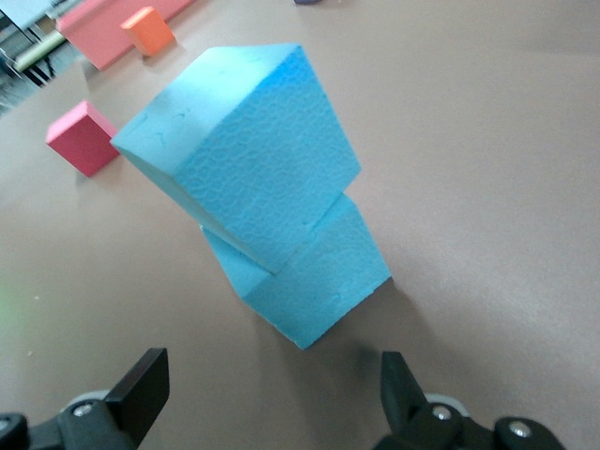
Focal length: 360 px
Looking at this photo, what's the depth of the spot at pixel (159, 385)?
Answer: Seen from the camera, the spot at pixel (159, 385) lies at a depth of 14.1 cm.
Find the bottom block and give the pixel.
Answer: (319, 280)
Distance between the spot at pixel (379, 68) and the spot at pixel (315, 23) please
Answer: Between the spot at pixel (379, 68) and the spot at pixel (315, 23), the distance is 16.3 cm.
